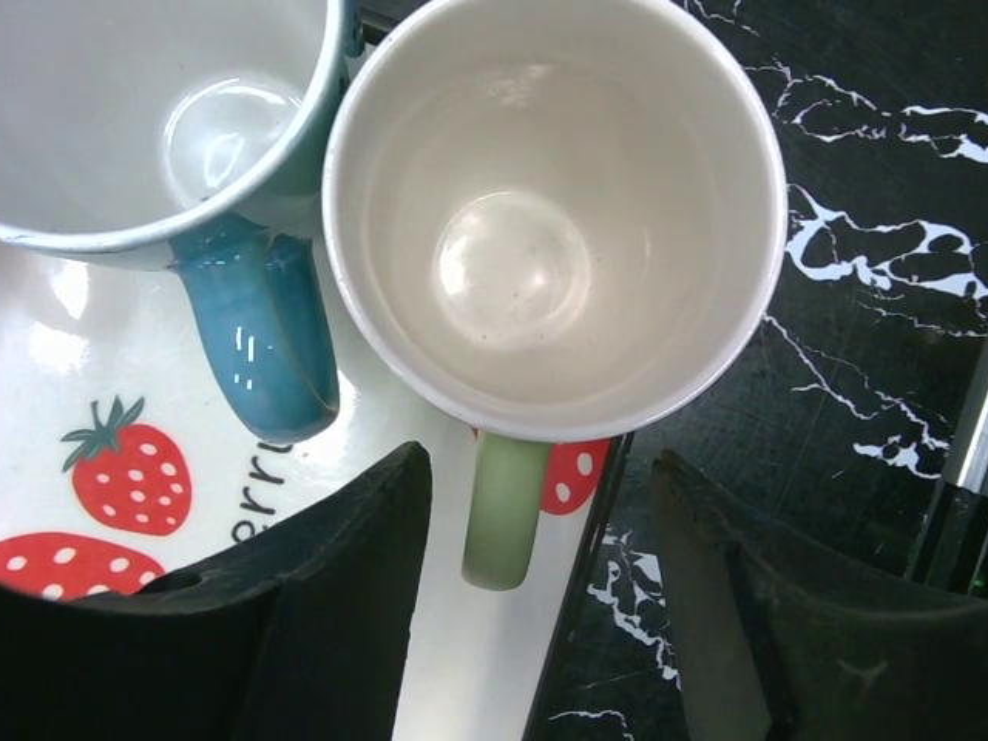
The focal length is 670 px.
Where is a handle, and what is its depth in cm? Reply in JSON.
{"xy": [244, 266], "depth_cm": 12.1}
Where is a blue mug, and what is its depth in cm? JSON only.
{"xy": [121, 130], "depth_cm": 17.9}
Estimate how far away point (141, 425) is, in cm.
20.0
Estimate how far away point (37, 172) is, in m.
0.137
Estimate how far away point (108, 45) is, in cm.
16.9
